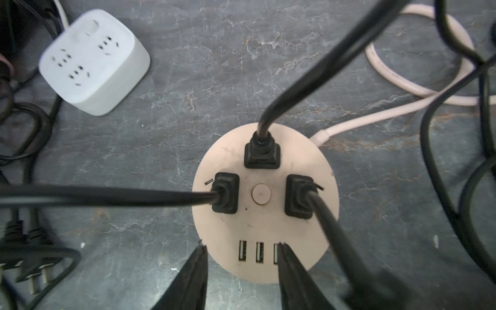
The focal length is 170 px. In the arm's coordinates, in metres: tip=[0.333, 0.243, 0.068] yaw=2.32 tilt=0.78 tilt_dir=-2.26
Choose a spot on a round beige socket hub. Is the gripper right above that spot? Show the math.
Round beige socket hub: pixel (258, 225)
Going straight down, the gripper lands at: (248, 244)
Error right in the image ≈ 0.006 m
Error up in the image ≈ 0.012 m
Image right, in the arm's axes = (cos(yaw), sin(yaw)) = (cos(2.32), sin(2.32)) = (-0.681, 0.732)
Image up, in the arm's axes = (-sin(yaw), cos(yaw)) = (-0.732, -0.681)
Move = error right · image right + error up · image up = 0.006 · (-0.681, 0.732) + 0.012 · (-0.732, -0.681) = (-0.013, -0.004) m
Goal = tip + move = (0.333, 0.243) + (-0.013, -0.004) = (0.320, 0.239) m
Length of the move = √((-0.013)² + (-0.004)²) = 0.014 m
Lined up (within 0.02 m)? 0.014 < 0.02, so yes
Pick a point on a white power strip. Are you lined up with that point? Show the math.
White power strip: pixel (94, 61)
Going straight down, the gripper lands at: (248, 244)
Error right in the image ≈ -0.163 m
Error up in the image ≈ 0.160 m
Image right, in the arm's axes = (cos(yaw), sin(yaw)) = (cos(2.32), sin(2.32)) = (-0.681, 0.732)
Image up, in the arm's axes = (-sin(yaw), cos(yaw)) = (-0.732, -0.681)
Move = error right · image right + error up · image up = -0.163 · (-0.681, 0.732) + 0.160 · (-0.732, -0.681) = (-0.006, -0.228) m
Goal = tip + move = (0.333, 0.243) + (-0.006, -0.228) = (0.327, 0.015) m
Length of the move = √((-0.006)² + (-0.228)²) = 0.228 m
Lined up (within 0.02 m)? 0.228 ≥ 0.02, so no
